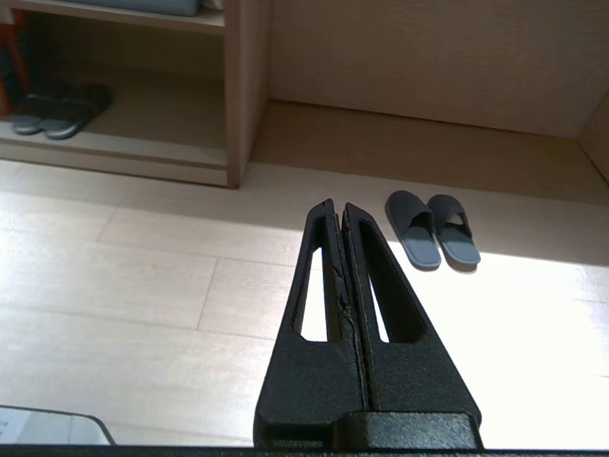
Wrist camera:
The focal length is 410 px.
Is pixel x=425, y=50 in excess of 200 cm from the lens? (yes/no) no
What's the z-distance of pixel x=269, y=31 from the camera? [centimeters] Somewhere near 131.1 cm.
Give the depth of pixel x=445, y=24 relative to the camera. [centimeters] I'd say 128.0 cm.
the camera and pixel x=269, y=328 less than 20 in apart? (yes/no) no
